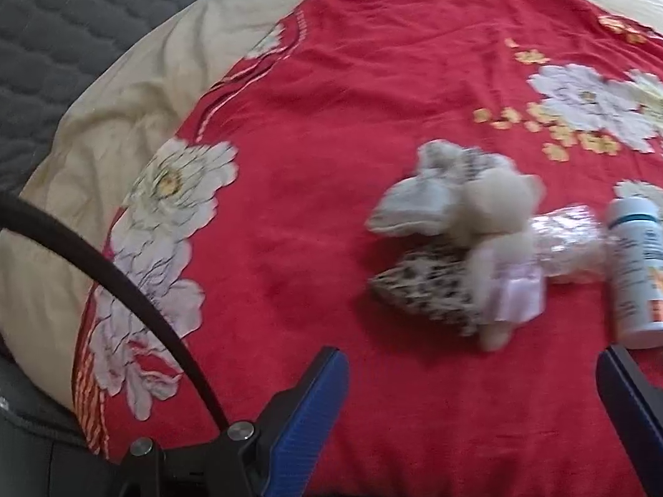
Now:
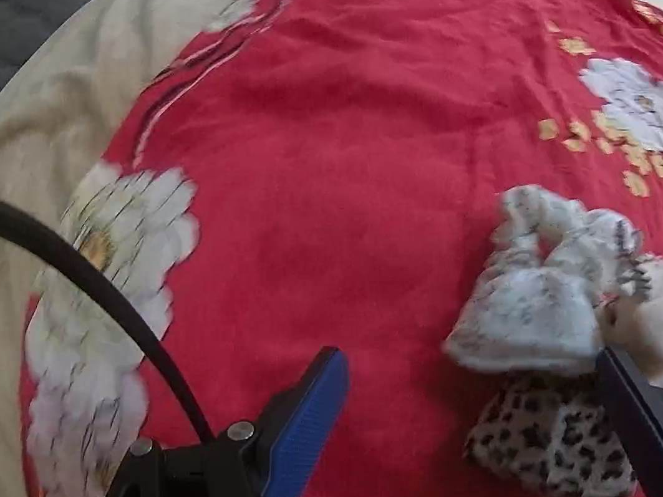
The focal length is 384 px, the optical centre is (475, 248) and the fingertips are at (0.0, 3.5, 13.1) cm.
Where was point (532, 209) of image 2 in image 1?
[434, 151]
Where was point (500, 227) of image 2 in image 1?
[415, 164]
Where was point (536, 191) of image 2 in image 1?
[440, 142]
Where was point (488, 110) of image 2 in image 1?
[436, 105]
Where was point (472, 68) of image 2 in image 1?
[431, 77]
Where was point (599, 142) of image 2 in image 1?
[527, 124]
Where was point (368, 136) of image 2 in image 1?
[350, 121]
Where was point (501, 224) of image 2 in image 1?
[416, 162]
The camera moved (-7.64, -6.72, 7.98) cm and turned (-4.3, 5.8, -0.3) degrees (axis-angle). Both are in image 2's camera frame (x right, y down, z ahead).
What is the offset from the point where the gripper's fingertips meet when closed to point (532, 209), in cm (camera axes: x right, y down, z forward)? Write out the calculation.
Same point in image 1: (434, 151)
Lens distortion: small
With the camera's turn undone = (434, 151) rotated by (4.3, -5.8, 0.3) degrees = (393, 117)
Shift in x = 393 - 532 = -139 px
Pixels from centre = 393 - 475 = -82 px
Depth = (focal length * move right - pixels from centre * move ahead) / shift = (384 * (-7.64) - (-82) * 7.98) / (-139) = (-2933.76 - (-654.36)) / (-139) = -2279.4 / (-139) = 16.4 cm
Right of the camera = (x - centre x) * depth / focal length = (532 - 475) * 16.4 / 384 = 2.4 cm
Down from the camera = (y - centre y) * depth / focal length = (209 - 248) * 16.4 / 384 = -1.7 cm
From the fingertips = (right, down, depth) - fingertips = (2.4, -1.7, 16.4) - (0.0, 3.5, 13.1) = (2.4, -5.2, 3.3) cm
If I closed now, would that point be between the fingertips? no
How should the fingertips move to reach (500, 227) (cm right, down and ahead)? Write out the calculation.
Same point in image 1: (415, 164)
Lens distortion: small
With the camera's turn undone = (415, 164) rotated by (4.3, -5.8, 0.3) degrees = (373, 131)
Shift in x = 373 - 500 = -127 px
Pixels from centre = 373 - 475 = -102 px
Depth = (focal length * move right - pixels from centre * move ahead) / shift = (384 * (-7.64) - (-102) * 7.98) / (-127) = (-2933.76 - (-813.96)) / (-127) = -2119.8 / (-127) = 16.7 cm
Right of the camera = (x - centre x) * depth / focal length = (500 - 475) * 16.7 / 384 = 1.1 cm
Down from the camera = (y - centre y) * depth / focal length = (227 - 248) * 16.7 / 384 = -0.9 cm
From the fingertips = (right, down, depth) - fingertips = (1.1, -0.9, 16.7) - (0.0, 3.5, 13.1) = (1.1, -4.4, 3.6) cm
If I closed now, would that point be between the fingertips? no
